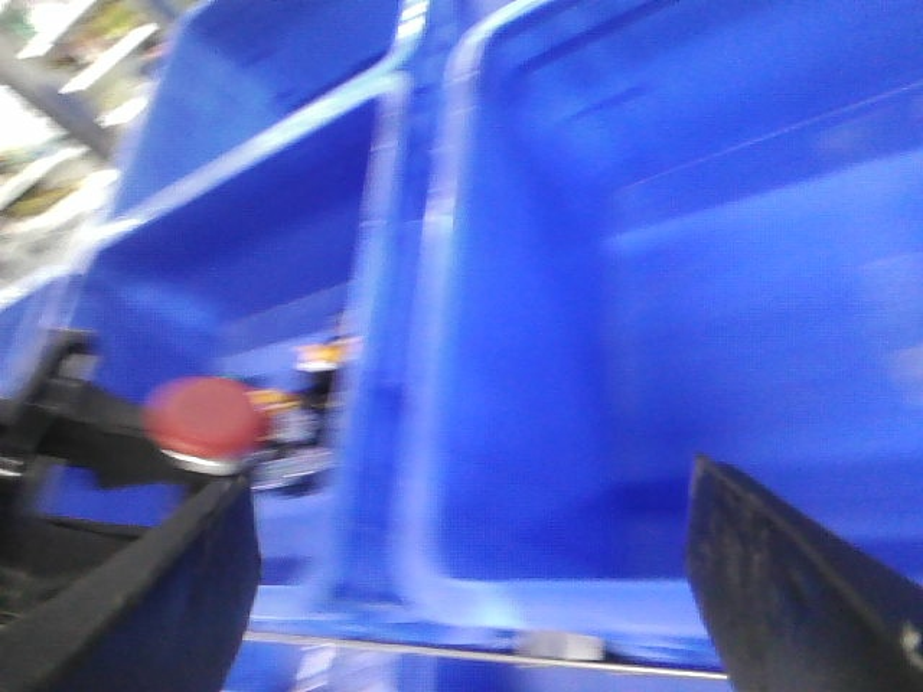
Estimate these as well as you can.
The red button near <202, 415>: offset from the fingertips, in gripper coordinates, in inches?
Left: 3.7 inches, down: 1.8 inches and forward: 5.0 inches.

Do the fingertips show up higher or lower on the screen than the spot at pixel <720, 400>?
Lower.

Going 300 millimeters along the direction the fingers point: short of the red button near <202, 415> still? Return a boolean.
False

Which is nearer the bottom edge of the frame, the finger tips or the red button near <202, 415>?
The finger tips.

